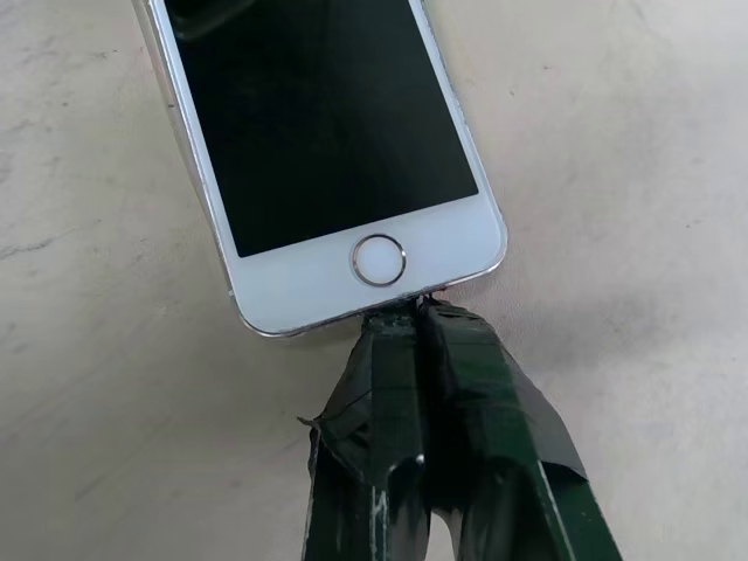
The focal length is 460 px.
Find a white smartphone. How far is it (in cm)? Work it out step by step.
Location: (331, 154)
Edge pixels: (192, 176), (451, 89)
Span in the image = √((451 − 192)² + (176 − 89)²) = 273 px
Physical span ≈ 6.1 cm
Depth = focal length × physical span / span in the image = 460 × 6.1 / 273 = 10.3 cm
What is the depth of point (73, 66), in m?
0.10
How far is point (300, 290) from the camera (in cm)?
9.0
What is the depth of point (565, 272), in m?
0.12
